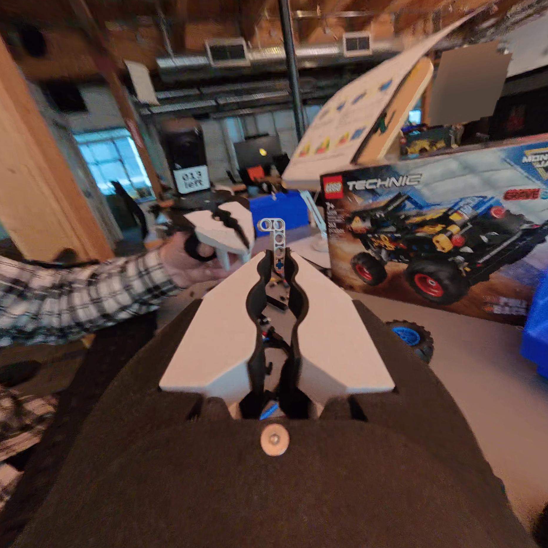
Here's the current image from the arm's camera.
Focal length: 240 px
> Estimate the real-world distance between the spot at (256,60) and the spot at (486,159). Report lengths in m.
5.425 metres
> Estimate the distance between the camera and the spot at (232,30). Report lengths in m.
The depth is 4.280 metres.
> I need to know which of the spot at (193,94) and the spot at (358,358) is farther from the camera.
The farther one is the spot at (193,94).
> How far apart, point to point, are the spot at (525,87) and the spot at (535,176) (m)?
Around 1.149 metres, point to point.
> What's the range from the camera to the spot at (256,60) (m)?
I'd estimate 4.214 metres.
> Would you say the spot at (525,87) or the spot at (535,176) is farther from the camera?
My answer is the spot at (525,87).
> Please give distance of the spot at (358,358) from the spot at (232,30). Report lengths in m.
Looks like 6.110 metres.
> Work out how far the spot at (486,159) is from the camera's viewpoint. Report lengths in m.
About 0.222 metres.
